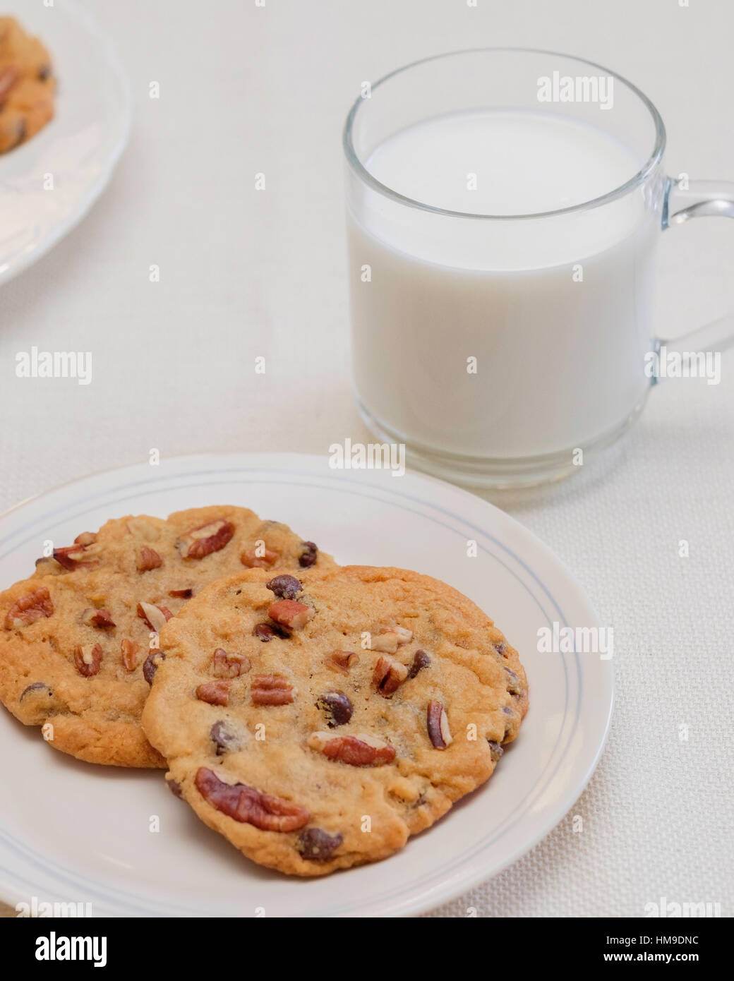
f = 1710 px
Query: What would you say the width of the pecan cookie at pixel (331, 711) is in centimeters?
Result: 9.4
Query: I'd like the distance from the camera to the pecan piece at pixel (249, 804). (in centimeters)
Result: 39.4
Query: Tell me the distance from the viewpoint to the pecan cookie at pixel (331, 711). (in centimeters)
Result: 41.7
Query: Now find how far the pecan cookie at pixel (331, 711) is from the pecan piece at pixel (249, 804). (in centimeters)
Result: 3.5
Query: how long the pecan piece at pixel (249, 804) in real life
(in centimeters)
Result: 2.7
